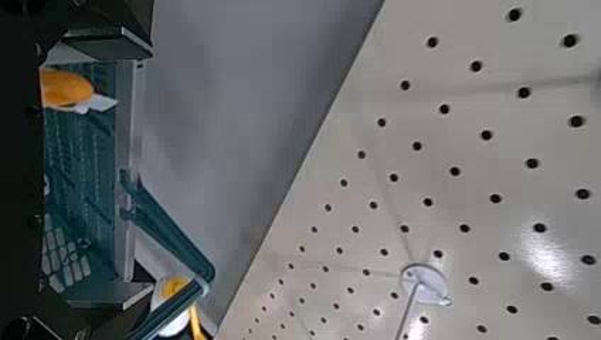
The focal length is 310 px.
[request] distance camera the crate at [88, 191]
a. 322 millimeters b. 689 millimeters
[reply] a. 322 millimeters
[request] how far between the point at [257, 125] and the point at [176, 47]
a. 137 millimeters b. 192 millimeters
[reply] a. 137 millimeters
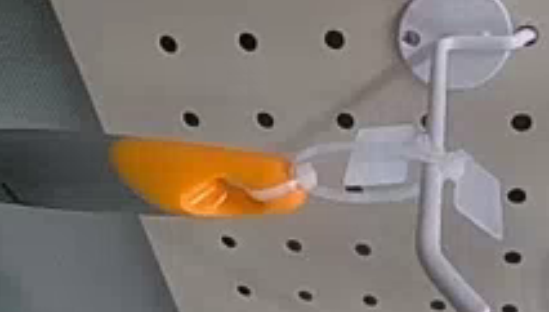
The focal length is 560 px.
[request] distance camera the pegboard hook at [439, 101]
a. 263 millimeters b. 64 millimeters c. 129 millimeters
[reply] c. 129 millimeters
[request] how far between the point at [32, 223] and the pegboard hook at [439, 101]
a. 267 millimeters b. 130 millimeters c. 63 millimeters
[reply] a. 267 millimeters
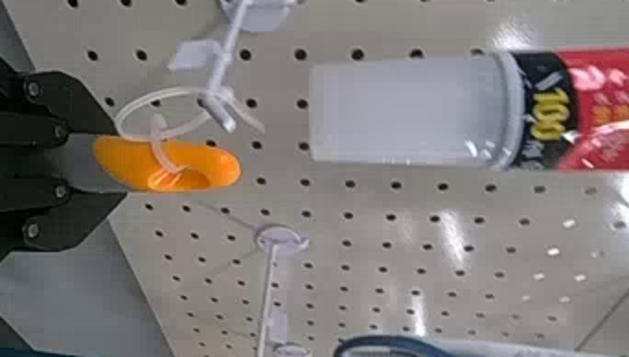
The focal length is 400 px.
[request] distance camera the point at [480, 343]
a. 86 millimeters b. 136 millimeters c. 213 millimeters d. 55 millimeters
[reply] c. 213 millimeters
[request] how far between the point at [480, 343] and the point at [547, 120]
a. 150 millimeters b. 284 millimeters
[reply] a. 150 millimeters
